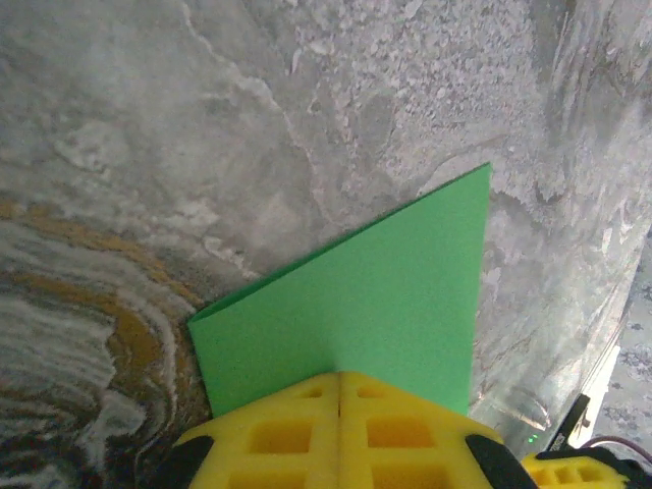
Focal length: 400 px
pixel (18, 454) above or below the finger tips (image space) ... below
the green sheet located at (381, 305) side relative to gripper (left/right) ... right
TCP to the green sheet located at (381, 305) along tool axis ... 1.2 centimetres
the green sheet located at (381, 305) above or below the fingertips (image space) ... above
